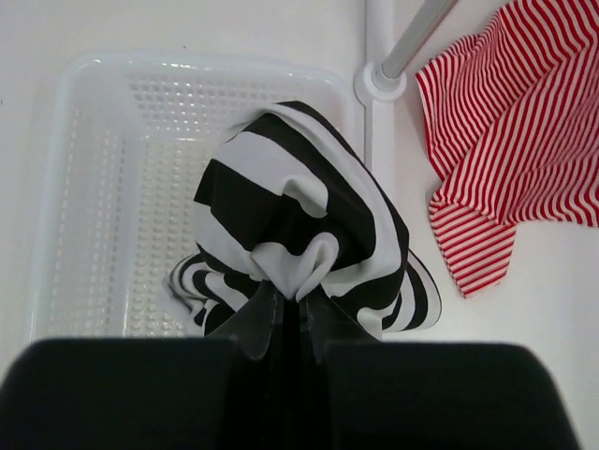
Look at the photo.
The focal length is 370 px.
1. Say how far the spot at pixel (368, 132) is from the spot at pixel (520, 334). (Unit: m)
0.303 m
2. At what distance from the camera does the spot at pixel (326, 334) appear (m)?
0.076 m
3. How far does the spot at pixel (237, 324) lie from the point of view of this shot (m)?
0.087 m
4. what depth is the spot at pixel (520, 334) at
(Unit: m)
0.434 m
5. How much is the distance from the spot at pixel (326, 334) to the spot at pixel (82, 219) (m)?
0.328 m
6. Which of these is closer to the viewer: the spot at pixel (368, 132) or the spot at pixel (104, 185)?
The spot at pixel (104, 185)
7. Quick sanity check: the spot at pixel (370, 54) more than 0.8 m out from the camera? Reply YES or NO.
NO
